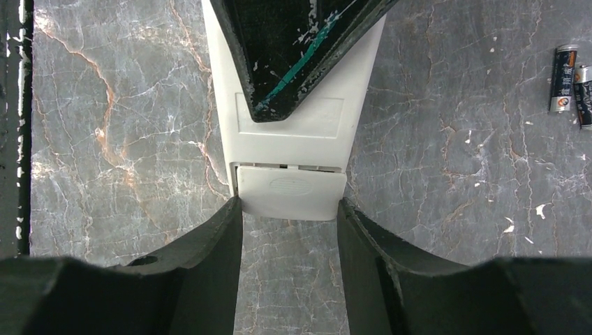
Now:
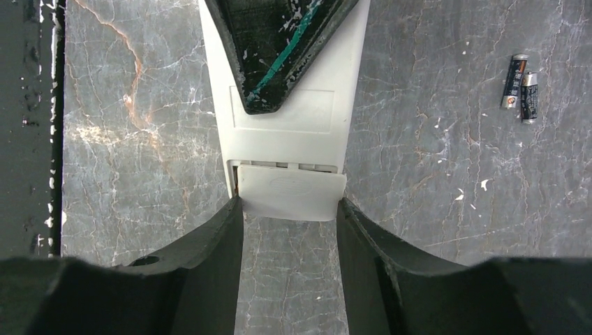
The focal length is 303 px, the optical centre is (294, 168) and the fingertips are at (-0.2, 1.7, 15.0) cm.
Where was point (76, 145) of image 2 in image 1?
[45, 188]
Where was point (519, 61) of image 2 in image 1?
[566, 52]
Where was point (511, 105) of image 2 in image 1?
[563, 108]
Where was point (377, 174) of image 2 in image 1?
[398, 204]
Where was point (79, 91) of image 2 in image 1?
[47, 127]
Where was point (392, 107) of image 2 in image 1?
[409, 122]
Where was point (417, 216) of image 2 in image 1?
[455, 255]
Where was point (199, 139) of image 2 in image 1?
[181, 174]
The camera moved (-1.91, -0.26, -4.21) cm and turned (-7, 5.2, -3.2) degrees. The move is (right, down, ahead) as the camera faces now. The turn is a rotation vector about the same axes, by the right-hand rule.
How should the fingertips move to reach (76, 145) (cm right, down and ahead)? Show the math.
Match in image 1: (45, 188)
Lens distortion: small
Corrected for the turn = (45, 188) rotated by (7, -5.2, 3.2) degrees = (-5, 135)
Disparity in x = -5 - 76 = -81 px
Pixels from centre = -5 - 294 = -299 px
Depth = (focal length * move right - pixels from centre * move ahead) / disparity = (303 * (-1.91) - (-299) * (-4.21)) / (-81) = (-578.73 - 1258.79) / (-81) = -1837.52 / (-81) = 22.7 cm
Right of the camera ≈ -16.5 cm
Down from the camera ≈ -1.7 cm
From the fingertips = (right, down, depth) - fingertips = (-16.5, -1.7, 22.7) - (-0.2, 1.7, 15.0) = (-16.3, -3.4, 7.7) cm
Would closing now pinch that exact spot? no
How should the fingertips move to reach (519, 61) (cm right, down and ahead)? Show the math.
Match in image 1: (566, 52)
Lens distortion: small
Corrected for the turn = (566, 52) rotated by (7, -5.2, 3.2) degrees = (539, 33)
Disparity in y = 33 - 61 = -28 px
Pixels from centre = 33 - 168 = -135 px
Depth = (focal length * move down - pixels from centre * move ahead) / disparity = (303 * (-0.26) - (-135) * (-4.21)) / (-28) = (-78.78 - 568.35) / (-28) = -647.13 / (-28) = 23.1 cm
Right of the camera ≈ 17.4 cm
Down from the camera ≈ -8.3 cm
From the fingertips = (right, down, depth) - fingertips = (17.4, -8.3, 23.1) - (-0.2, 1.7, 15.0) = (17.6, -10.0, 8.1) cm
Would closing now pinch that exact spot? no
